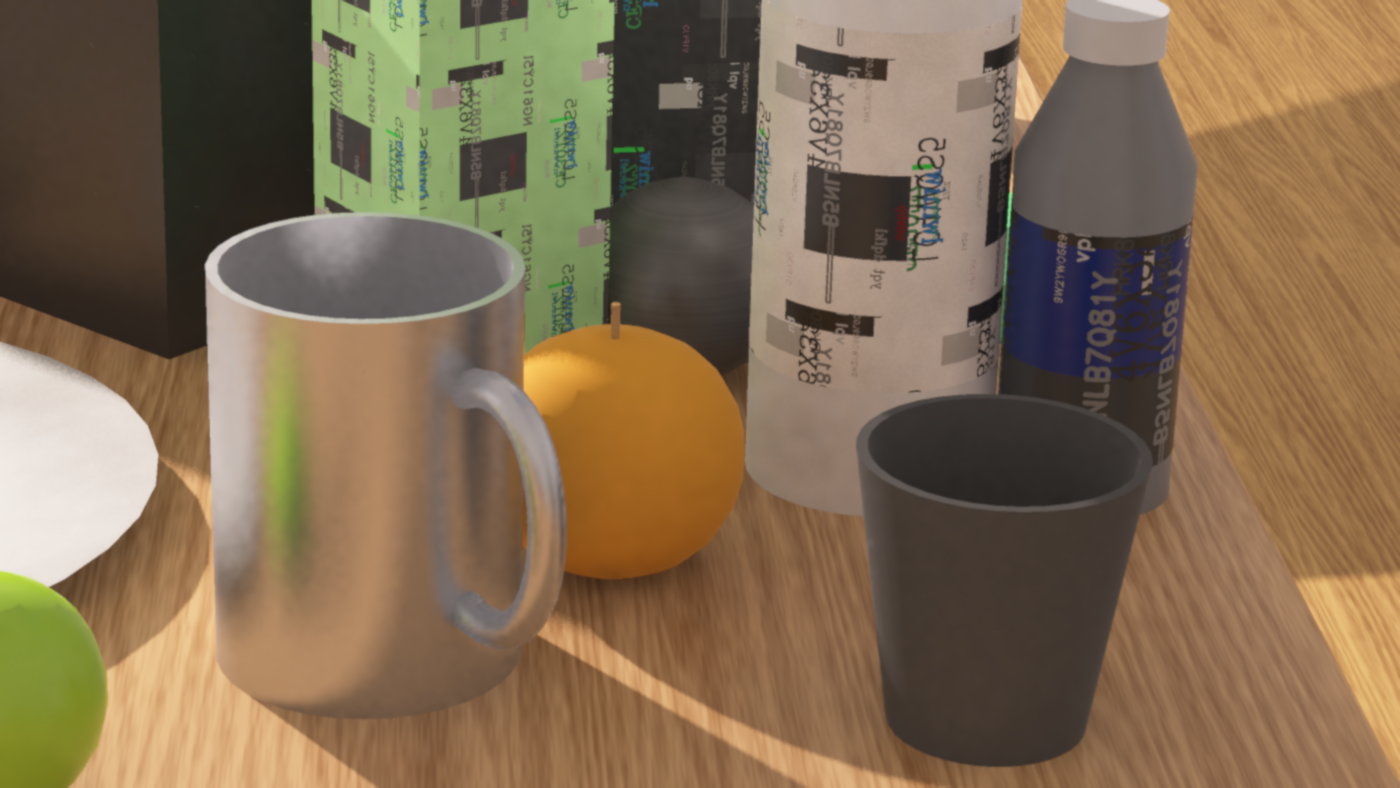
Input: How far is it from the ball seen at x=685, y=265 over to the cup seen at x=996, y=577? Roughly is fine.
Output: around 25 centimeters
Input: What's the camera depth reading for the ball seen at x=685, y=265? Roughly is fine.
Output: around 109 centimeters
Input: I need to know: is the cup seen at x=996, y=577 nearer the camera than the bottle seen at x=1103, y=232 is?
Output: yep
